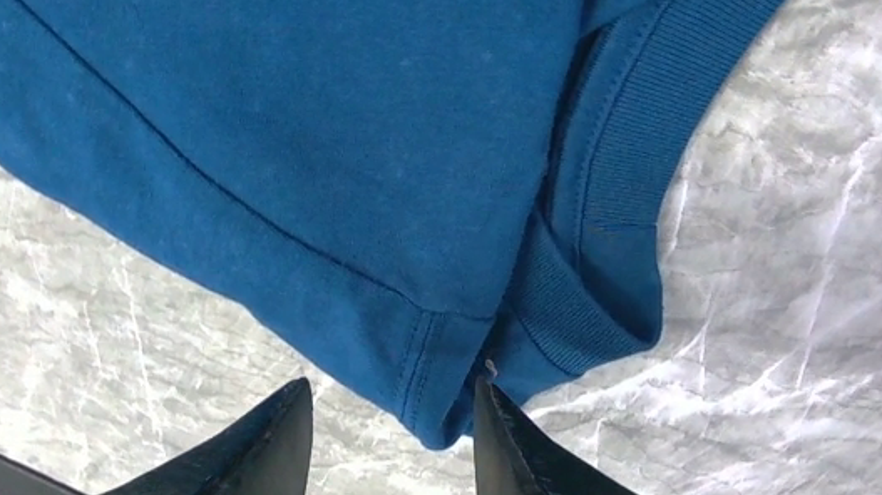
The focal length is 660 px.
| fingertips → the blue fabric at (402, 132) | 0.060 m |
